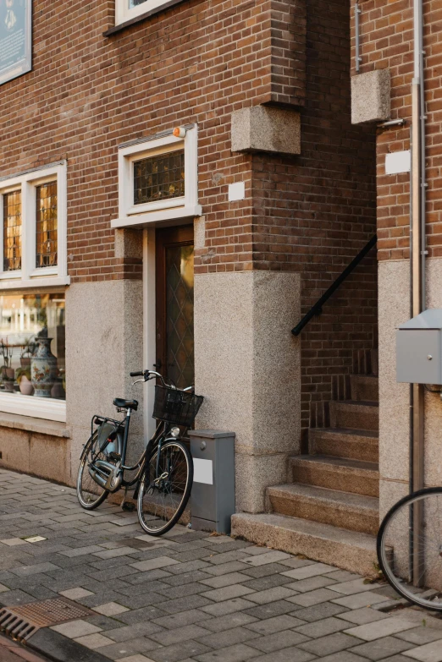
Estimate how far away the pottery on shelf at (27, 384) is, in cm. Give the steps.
Opposite edges: (25, 375), (25, 395)
True size: about 23.9 cm
Size in the image = 395 - 375 = 20 px
Focal length: about 910 px
Depth = focal length * true size / size in the image = 910 * 23.9 / 20 = 1087.5 cm
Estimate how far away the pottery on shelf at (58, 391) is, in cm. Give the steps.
Opposite edges: (58, 380), (58, 399)
True size: about 21.7 cm
Size in the image = 399 - 380 = 19 px
Depth = focal length * true size / size in the image = 910 * 21.7 / 19 = 1039.3 cm
